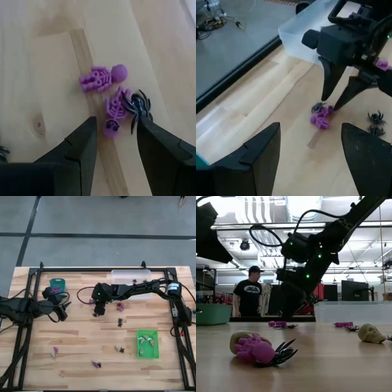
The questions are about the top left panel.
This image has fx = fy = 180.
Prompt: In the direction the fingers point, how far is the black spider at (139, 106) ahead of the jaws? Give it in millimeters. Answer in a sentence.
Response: The remaining forward travel before the fingers are even with the black spider at (139, 106) is 14 millimeters.

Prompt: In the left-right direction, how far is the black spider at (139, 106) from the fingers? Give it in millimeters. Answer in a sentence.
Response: Relative to the jaws, the side-to-side position of the black spider at (139, 106) is 13 millimeters to the right.

